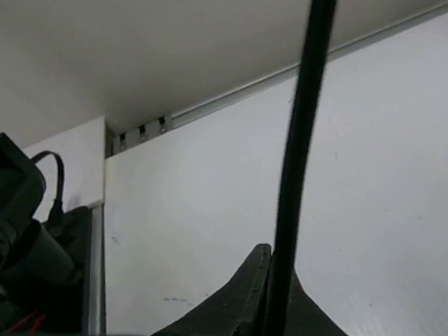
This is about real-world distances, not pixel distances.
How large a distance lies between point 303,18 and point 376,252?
403 mm

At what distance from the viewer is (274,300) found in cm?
9.5

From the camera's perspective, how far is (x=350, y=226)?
363 mm

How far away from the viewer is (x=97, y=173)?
1.838 ft

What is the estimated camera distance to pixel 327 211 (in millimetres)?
386

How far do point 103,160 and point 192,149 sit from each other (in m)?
0.12

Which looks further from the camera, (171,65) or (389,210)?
(171,65)

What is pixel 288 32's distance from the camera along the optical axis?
0.64 m

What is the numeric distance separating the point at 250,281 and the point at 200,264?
29.1 centimetres

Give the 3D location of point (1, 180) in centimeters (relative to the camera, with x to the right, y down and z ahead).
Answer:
(-16.1, 1.0, 35.5)

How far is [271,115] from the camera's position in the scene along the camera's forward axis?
532 mm

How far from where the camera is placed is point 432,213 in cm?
34.2

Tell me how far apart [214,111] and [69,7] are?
211 mm

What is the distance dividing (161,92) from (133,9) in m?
0.11

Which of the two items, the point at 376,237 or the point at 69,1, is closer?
the point at 376,237

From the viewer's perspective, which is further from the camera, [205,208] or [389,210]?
[205,208]

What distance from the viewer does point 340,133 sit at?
18.18 inches

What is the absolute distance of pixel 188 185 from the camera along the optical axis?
0.49 meters

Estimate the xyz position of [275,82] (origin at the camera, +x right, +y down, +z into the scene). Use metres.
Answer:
(0.070, -0.115, 0.619)

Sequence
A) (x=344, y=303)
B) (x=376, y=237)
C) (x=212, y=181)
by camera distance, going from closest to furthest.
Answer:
1. (x=344, y=303)
2. (x=376, y=237)
3. (x=212, y=181)

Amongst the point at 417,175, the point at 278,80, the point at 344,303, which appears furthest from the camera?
the point at 278,80

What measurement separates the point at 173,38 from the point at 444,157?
390 millimetres

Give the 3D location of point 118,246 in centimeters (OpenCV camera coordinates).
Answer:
(-10.2, 7.7, 45.4)
